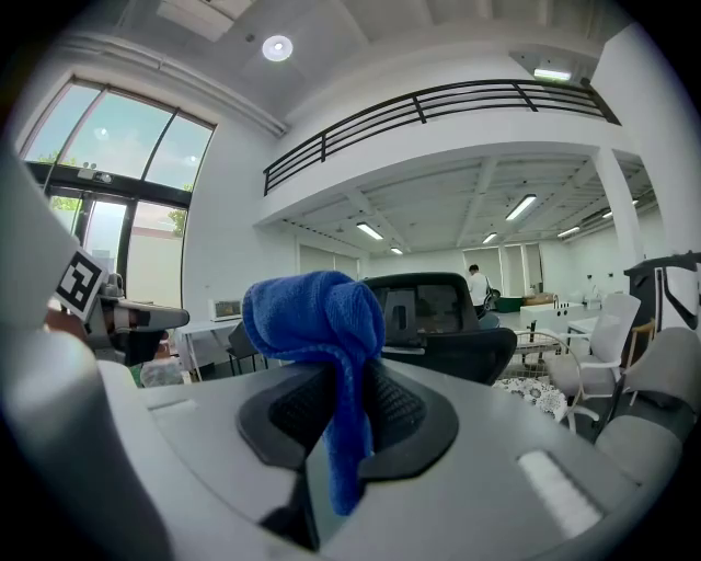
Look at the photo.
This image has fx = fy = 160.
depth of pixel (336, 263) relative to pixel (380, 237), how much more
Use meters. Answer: 1.53m.
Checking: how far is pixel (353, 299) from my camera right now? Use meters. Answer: 0.09m.
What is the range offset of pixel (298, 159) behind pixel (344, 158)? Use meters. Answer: 0.70m.
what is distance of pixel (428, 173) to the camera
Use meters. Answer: 2.04m.
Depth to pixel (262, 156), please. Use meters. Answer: 2.87m.
